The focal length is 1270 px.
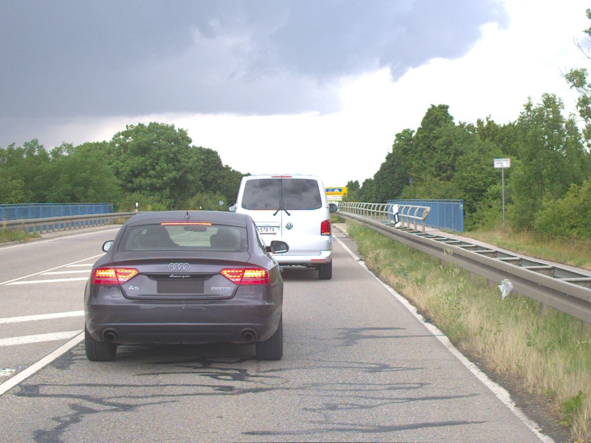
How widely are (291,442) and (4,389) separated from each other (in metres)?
3.12

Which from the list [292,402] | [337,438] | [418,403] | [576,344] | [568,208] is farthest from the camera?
[568,208]

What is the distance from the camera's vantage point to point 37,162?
243ft

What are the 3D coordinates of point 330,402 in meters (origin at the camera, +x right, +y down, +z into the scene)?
(0.26, 1.36, 9.53)

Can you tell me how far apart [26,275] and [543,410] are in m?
17.3

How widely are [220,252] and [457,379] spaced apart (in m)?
2.32

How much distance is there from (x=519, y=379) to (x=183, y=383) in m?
2.78

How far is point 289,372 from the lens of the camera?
11.3 meters

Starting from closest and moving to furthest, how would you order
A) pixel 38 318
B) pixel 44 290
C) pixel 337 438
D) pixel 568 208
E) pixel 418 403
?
pixel 337 438, pixel 418 403, pixel 38 318, pixel 44 290, pixel 568 208

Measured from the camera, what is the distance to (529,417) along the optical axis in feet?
29.2

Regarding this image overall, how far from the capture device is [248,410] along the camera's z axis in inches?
365

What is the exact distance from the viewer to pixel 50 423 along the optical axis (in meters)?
8.58

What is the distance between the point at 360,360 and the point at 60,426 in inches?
165

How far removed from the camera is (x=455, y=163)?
7971cm

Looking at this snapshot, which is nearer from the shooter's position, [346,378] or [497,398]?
[497,398]

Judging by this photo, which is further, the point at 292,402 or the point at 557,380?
the point at 292,402

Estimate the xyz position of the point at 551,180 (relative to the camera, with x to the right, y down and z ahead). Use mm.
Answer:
(8273, -1308, 40754)

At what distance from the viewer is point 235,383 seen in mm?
10543

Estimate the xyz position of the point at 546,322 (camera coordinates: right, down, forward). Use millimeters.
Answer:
(2655, 1063, 13343)

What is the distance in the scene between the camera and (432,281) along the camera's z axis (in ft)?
62.3

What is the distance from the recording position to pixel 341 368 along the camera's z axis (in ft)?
37.3

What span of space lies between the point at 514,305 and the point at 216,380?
198 inches
